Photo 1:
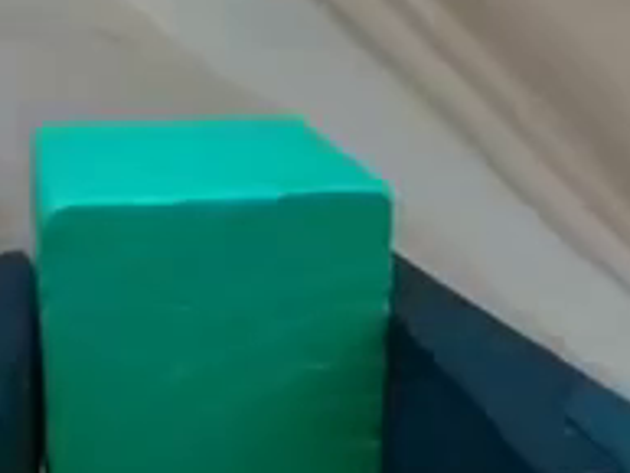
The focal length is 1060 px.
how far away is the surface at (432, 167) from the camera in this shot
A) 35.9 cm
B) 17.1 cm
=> B)
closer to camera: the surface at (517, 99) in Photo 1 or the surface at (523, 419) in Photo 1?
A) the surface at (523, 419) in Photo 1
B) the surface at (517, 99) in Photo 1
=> A)
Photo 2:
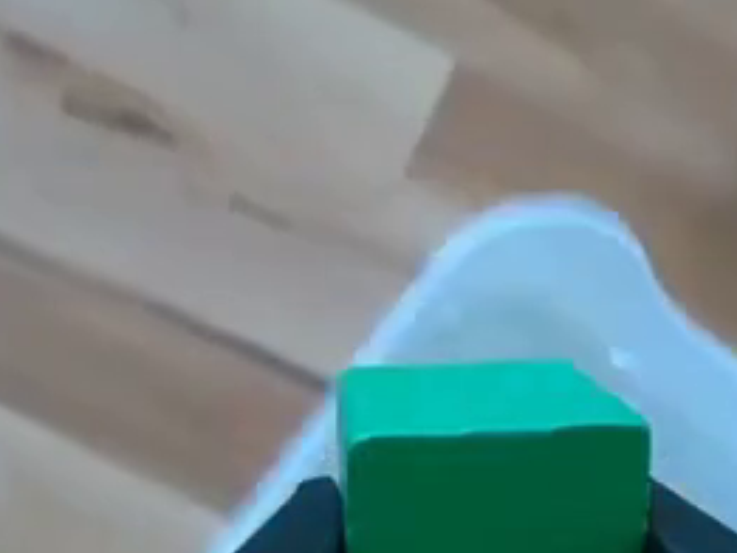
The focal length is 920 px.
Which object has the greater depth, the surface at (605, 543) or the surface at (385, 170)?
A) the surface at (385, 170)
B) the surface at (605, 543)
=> A)
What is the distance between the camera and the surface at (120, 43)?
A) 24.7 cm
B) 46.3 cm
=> A)
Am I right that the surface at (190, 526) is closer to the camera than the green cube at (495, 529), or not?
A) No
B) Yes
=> A)
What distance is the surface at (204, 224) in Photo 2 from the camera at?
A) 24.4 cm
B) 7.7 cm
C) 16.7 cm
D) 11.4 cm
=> A)
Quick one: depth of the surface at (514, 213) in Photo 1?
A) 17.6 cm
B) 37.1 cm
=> A)
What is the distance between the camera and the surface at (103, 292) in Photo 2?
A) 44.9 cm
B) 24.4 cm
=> B)
